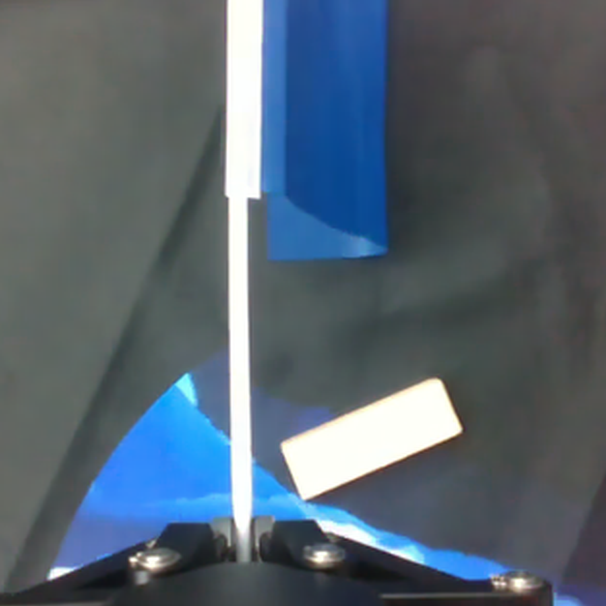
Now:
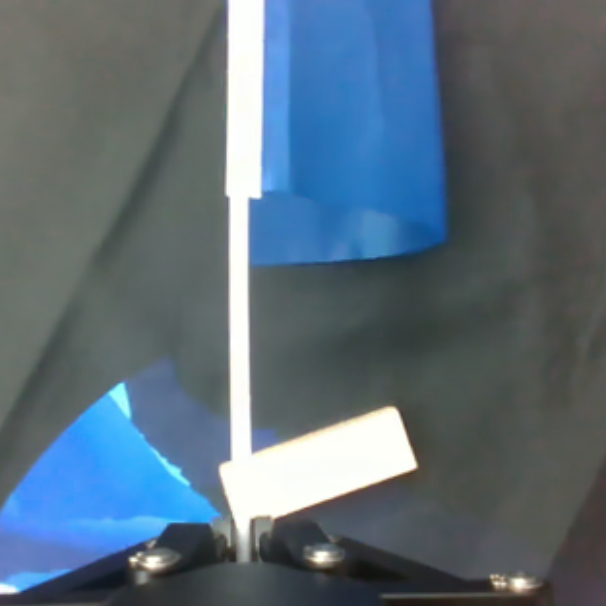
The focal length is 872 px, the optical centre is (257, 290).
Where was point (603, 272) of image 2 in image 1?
out of view
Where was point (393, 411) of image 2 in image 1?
[436, 383]
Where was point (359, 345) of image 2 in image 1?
[399, 325]
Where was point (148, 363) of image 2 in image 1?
[212, 353]
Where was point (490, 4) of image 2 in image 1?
[495, 11]
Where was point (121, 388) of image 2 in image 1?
[186, 378]
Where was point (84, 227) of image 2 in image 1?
[143, 235]
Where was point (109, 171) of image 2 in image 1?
[162, 183]
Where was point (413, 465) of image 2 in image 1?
[458, 430]
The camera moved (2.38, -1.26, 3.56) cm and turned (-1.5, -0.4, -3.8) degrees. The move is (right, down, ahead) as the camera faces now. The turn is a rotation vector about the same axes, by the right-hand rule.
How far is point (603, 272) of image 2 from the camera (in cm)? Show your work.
In image 1: out of view, so can't triangulate
Depth ≈ 36.1 cm
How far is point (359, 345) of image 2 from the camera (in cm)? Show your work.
In image 1: (399, 325)
Lens distortion: small
Without the rotation = (399, 325) rotated by (1.5, 0.4, 3.8) degrees = (403, 312)
Disparity in x = 403 - 359 = 44 px
Pixels from centre = 403 - 257 = 146 px
Depth = (focal length · move right - pixels from centre · move ahead) / disparity = (872 · 2.38 - 146 · 3.56) / 44 = (2075.36 - 519.76) / 44 = 1555.6 / 44 = 35.4 cm
